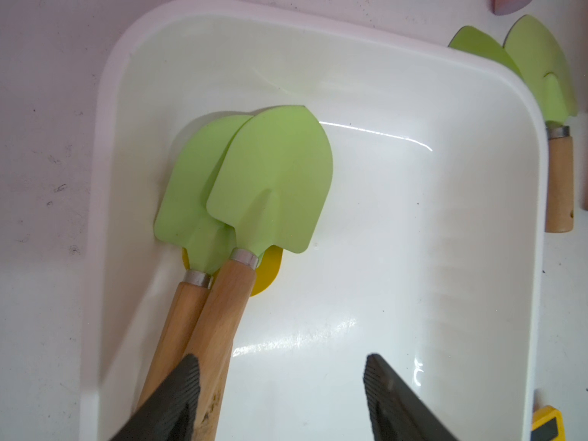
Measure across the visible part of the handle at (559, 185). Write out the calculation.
True span ≈ 8.6 cm
Opposite edges: (559, 127), (559, 232)
Apparent span = 232 - 127 = 105 px
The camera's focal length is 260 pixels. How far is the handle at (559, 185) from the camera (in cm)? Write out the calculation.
Depth = focal length · true span / apparent span = 260 · 8.6 / 105 = 21.3 cm
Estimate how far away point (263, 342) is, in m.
0.19
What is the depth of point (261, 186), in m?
0.16
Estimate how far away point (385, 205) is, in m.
0.20
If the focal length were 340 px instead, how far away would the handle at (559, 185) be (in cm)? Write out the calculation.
Depth = focal length · true span / apparent span = 340 · 8.6 / 105 = 27.8 cm
